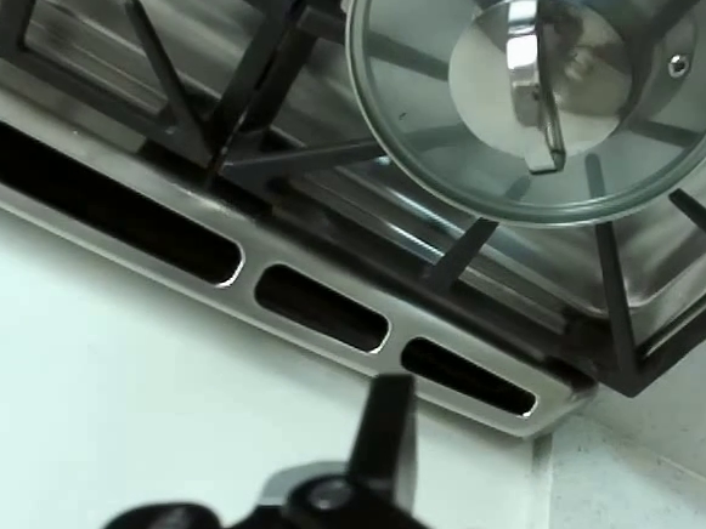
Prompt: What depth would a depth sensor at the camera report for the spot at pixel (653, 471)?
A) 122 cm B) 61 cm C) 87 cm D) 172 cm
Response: B)

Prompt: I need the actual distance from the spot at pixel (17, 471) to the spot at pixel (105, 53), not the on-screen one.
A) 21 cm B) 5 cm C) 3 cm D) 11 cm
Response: A)

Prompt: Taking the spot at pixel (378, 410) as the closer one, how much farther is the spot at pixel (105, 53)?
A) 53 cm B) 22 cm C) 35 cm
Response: C)

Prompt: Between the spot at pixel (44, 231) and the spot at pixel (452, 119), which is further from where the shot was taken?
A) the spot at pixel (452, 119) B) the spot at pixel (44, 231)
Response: B)

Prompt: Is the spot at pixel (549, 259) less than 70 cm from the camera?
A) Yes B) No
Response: A)

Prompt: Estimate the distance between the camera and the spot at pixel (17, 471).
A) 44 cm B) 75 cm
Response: A)

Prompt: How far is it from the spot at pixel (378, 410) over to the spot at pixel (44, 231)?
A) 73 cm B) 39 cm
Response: B)

